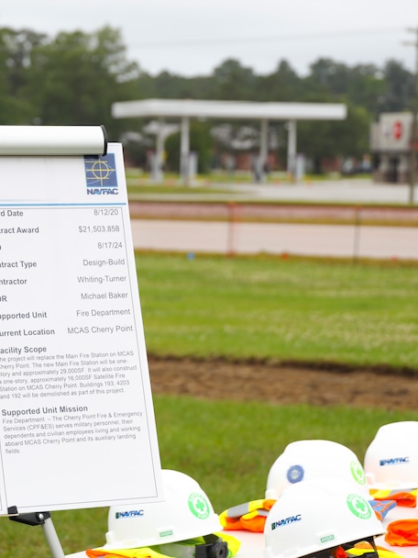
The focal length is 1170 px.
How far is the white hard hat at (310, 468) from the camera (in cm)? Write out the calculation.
Opposite edges: (267, 476), (364, 471)
Physical size ≈ 35.2 cm
Size in pixels = sqrt((364 - 267)^2 + (476 - 471)^2) = 97 px
Depth = focal length * physical size / size in pixels = 1170 * 35.2 / 97 = 424.6 cm
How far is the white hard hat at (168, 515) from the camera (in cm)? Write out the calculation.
Opposite edges: (104, 546), (221, 526)
Physical size ≈ 38.6 cm
Size in pixels = sqrt((221 - 104)^2 + (546 - 526)^2) = 119 px
Depth = focal length * physical size / size in pixels = 1170 * 38.6 / 119 = 379.5 cm
